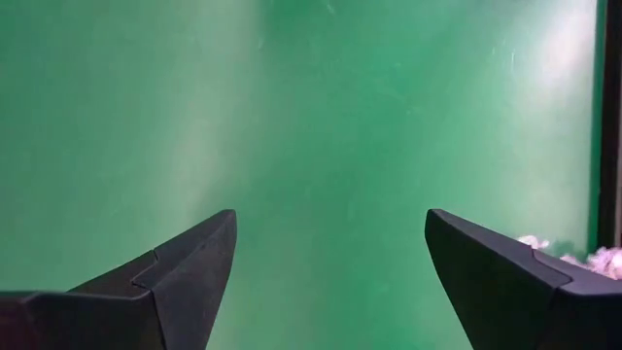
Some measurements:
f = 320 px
Give me the depth of pixel (483, 288). I need it in centimetres.

7.9 cm

How far does pixel (295, 128) lie from the point of view of this shot in centimetres?

29.7 cm

Is pixel (412, 47) in excess of 80 cm from the lens? Write 1 for yes and 0 for no.

0

Between pixel (202, 124) and pixel (205, 166), how far is it in centimetres?

3.7 cm

